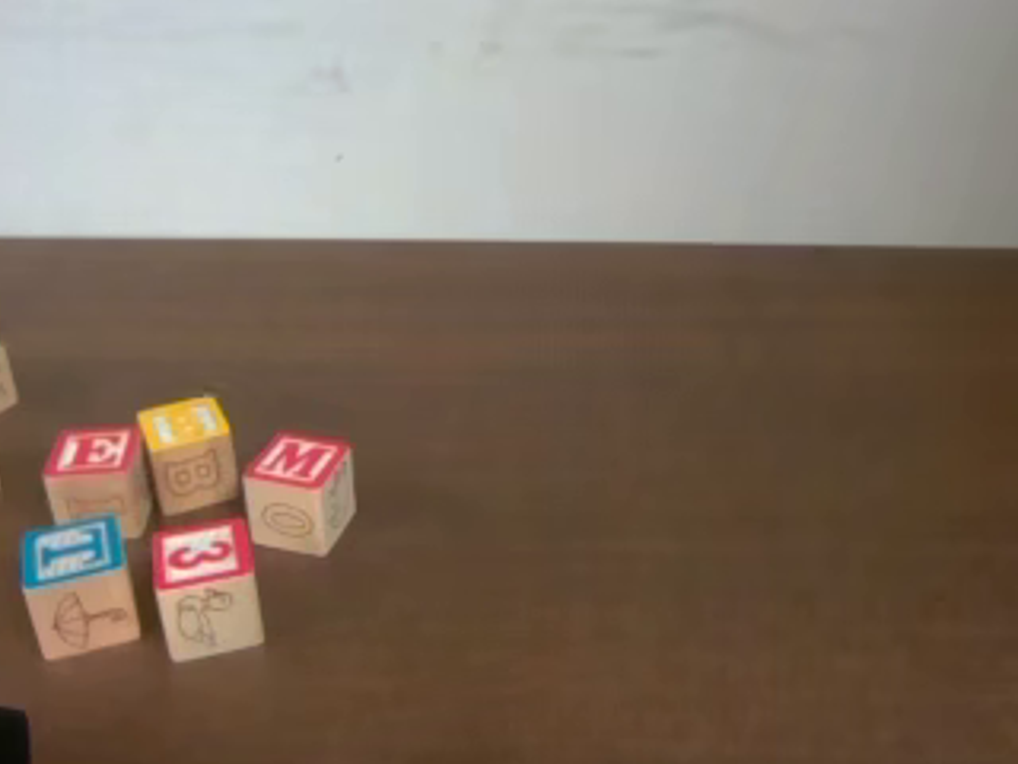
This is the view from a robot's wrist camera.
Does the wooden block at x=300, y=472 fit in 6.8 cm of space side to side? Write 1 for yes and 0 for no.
1
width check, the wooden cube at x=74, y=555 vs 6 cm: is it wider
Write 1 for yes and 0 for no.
0
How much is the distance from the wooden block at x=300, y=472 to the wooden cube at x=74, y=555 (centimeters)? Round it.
8 cm.
